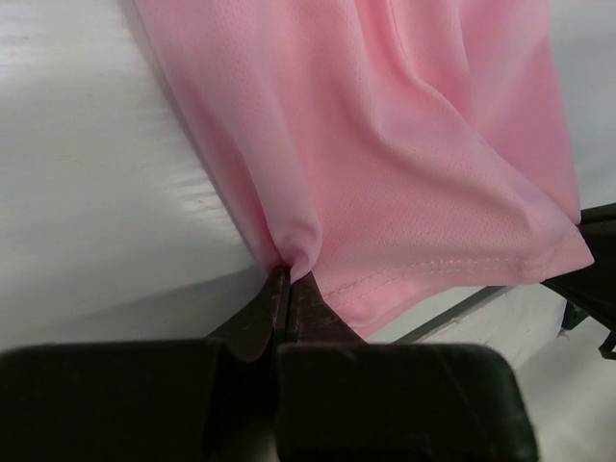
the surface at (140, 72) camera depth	0.104 m
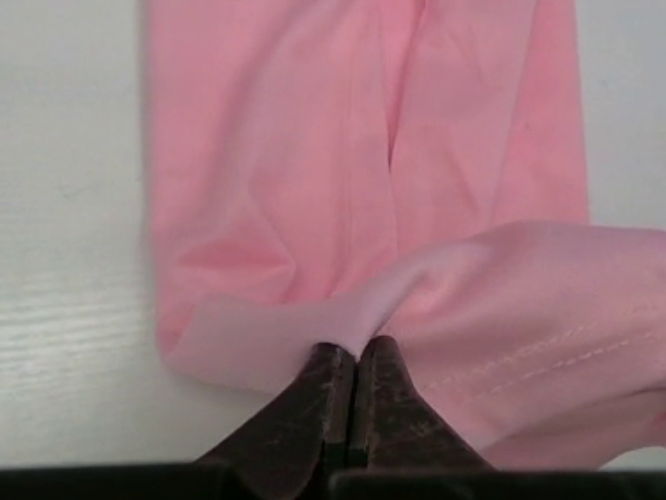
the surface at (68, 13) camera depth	0.294 m
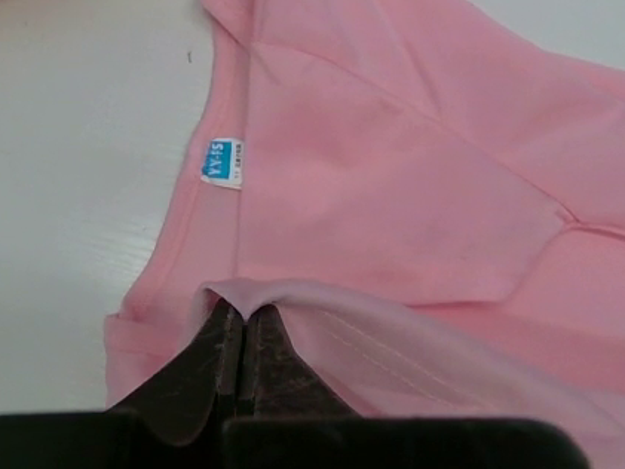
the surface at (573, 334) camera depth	0.270 m
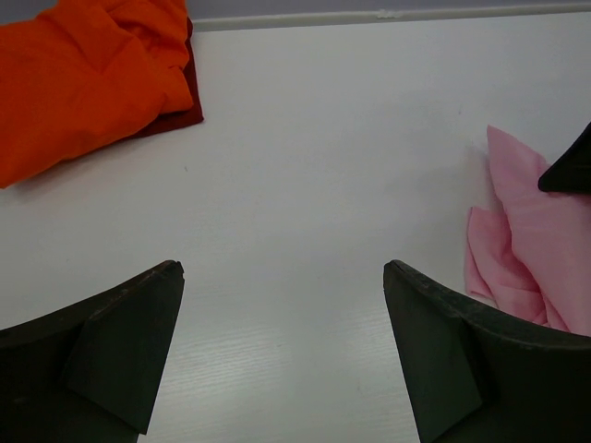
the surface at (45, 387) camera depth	0.070 m
